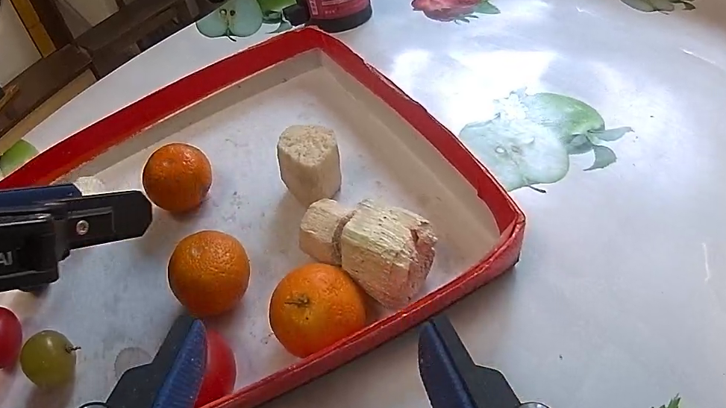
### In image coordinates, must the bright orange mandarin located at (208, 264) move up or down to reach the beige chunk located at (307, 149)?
Up.

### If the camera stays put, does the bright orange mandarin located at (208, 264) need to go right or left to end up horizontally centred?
Right.

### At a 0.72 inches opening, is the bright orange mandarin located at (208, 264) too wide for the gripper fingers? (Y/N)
Y.

